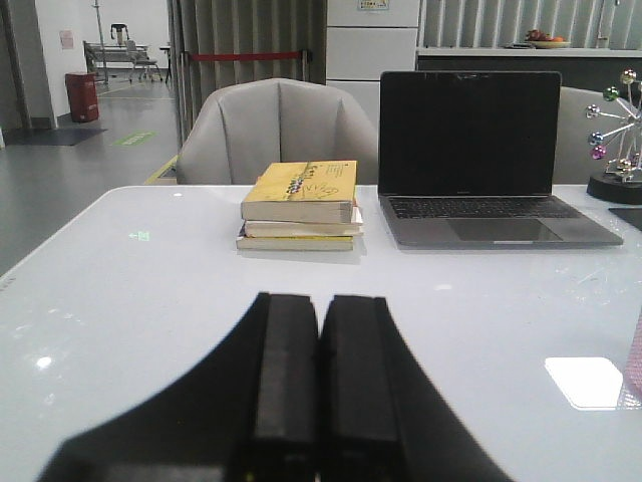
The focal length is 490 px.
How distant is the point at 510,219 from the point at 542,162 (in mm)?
173

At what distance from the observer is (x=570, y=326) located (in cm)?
48.2

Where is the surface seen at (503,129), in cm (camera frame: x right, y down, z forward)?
(30.4, -15.0, 82.8)

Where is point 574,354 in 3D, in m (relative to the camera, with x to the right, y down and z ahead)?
(0.224, 0.121, 0.441)

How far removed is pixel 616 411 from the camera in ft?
1.230

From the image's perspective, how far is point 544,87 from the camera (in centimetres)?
81.7

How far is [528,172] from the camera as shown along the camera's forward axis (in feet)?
2.773

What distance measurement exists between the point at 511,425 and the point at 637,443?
84 millimetres

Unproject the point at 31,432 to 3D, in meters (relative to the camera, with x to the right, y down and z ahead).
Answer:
(-0.207, 0.153, 0.354)

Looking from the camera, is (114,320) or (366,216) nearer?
(114,320)

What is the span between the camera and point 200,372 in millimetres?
82

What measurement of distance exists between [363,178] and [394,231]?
0.431 metres

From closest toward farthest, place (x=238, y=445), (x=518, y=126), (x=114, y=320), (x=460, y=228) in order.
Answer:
(x=238, y=445), (x=114, y=320), (x=460, y=228), (x=518, y=126)

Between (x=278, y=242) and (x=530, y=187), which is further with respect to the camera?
(x=530, y=187)

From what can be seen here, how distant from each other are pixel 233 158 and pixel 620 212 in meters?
0.789

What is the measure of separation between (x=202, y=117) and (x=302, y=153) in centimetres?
25.0

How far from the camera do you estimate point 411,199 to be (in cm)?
82.1

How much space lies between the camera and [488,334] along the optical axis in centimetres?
46.9

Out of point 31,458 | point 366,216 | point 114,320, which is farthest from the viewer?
point 366,216

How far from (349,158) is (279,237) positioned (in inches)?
20.97

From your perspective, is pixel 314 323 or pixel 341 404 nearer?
pixel 341 404

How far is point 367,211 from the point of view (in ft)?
2.611

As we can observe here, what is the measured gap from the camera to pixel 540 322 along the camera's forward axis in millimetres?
490
